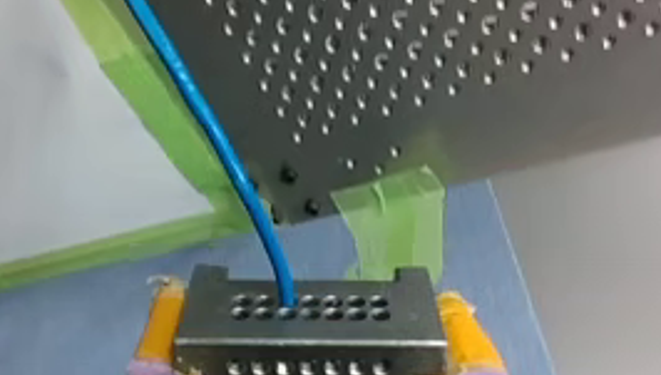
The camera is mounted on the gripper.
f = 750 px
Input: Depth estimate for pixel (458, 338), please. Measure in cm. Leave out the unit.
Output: 11.9
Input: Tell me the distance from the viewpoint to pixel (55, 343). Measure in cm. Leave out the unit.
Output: 70.8
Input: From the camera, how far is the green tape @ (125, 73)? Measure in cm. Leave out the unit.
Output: 44.8
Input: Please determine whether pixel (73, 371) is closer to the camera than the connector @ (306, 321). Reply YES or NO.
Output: NO
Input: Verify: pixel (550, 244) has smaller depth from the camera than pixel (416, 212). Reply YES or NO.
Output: NO
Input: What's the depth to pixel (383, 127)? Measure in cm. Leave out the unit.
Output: 44.1
